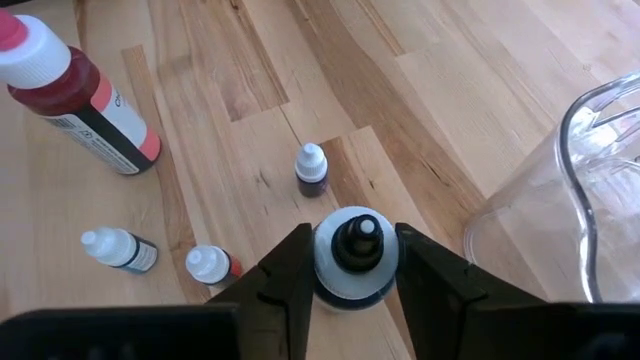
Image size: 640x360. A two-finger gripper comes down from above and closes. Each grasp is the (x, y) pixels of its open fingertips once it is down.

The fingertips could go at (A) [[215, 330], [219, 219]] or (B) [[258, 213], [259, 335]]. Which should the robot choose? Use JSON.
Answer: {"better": "A", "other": "slips"}

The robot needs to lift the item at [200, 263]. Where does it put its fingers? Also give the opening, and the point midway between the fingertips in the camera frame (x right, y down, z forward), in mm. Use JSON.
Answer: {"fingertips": [[203, 307], [239, 237]], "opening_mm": 39, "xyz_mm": [-55, 49, 173]}

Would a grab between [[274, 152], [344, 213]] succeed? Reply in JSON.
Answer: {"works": true}

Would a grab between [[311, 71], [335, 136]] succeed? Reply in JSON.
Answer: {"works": false, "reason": "misses"}

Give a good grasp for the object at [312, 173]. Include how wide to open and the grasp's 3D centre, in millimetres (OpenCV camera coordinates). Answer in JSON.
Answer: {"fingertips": [[305, 225], [315, 137]], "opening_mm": 56, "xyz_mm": [-8, -1, 190]}

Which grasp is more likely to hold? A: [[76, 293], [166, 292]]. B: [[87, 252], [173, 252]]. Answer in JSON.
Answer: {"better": "B", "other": "slips"}

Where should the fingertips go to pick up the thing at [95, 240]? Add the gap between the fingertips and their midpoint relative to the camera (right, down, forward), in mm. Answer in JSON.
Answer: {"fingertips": [[74, 251], [185, 255]], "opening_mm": 60, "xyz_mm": [-104, 39, 170]}

